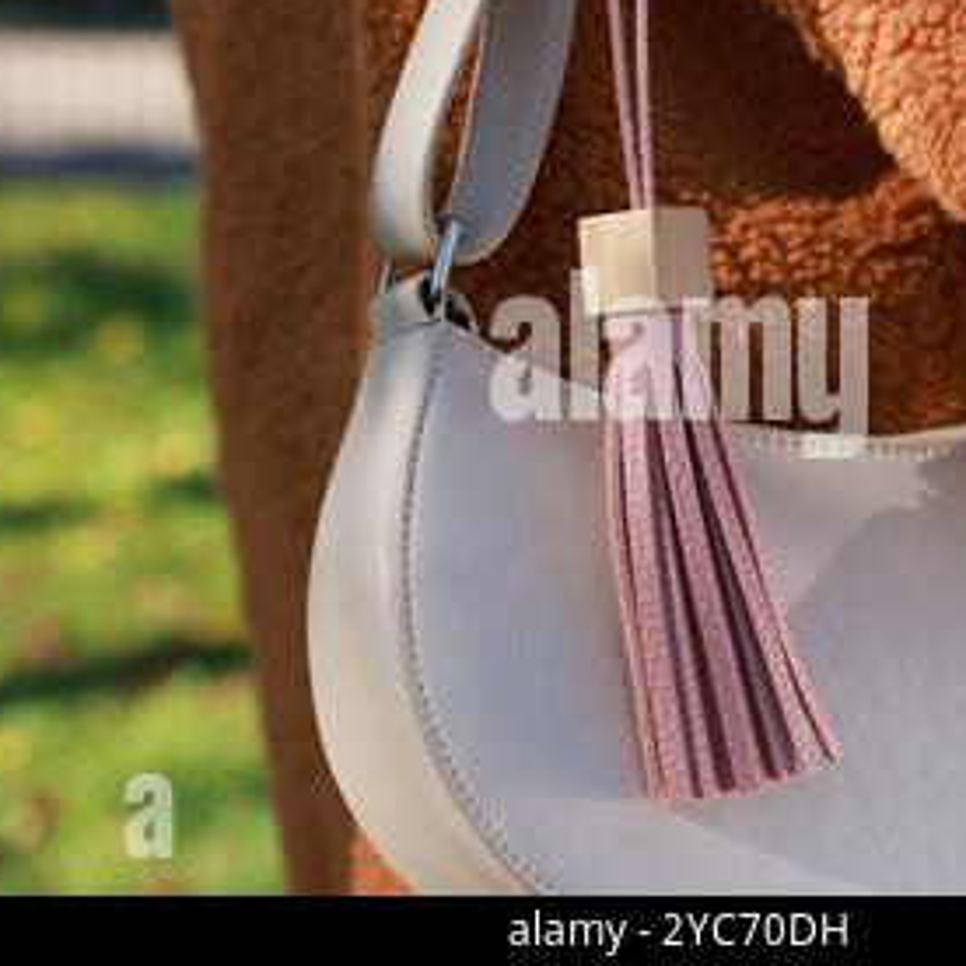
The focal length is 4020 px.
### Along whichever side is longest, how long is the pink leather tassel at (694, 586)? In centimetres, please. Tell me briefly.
The longest visible dimension of the pink leather tassel at (694, 586) is 12.0cm.

